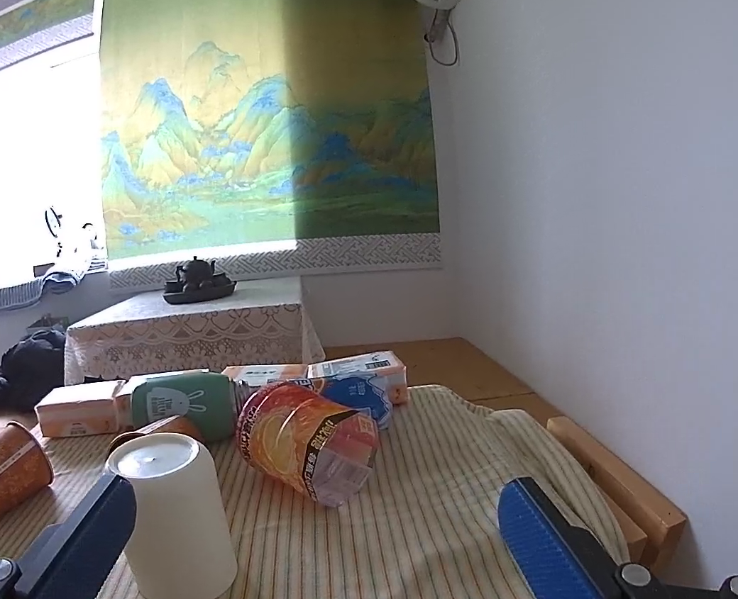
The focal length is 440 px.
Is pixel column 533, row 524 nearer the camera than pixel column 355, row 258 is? yes
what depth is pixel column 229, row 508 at 12.6 in
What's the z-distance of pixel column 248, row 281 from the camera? 71.2 in
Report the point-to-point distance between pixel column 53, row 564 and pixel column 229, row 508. 11.8 in
